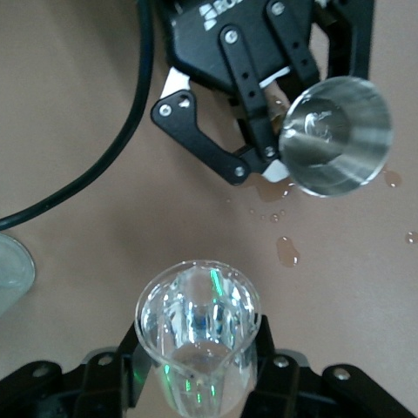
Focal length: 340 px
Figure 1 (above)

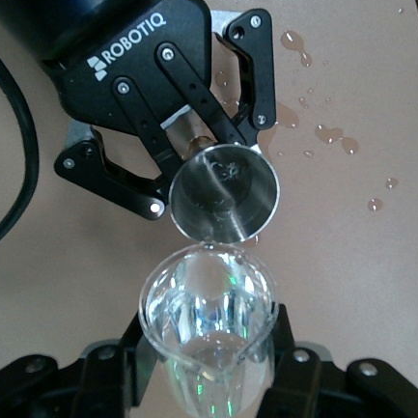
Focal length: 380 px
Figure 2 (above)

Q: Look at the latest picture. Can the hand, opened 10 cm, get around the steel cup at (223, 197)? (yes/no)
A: yes
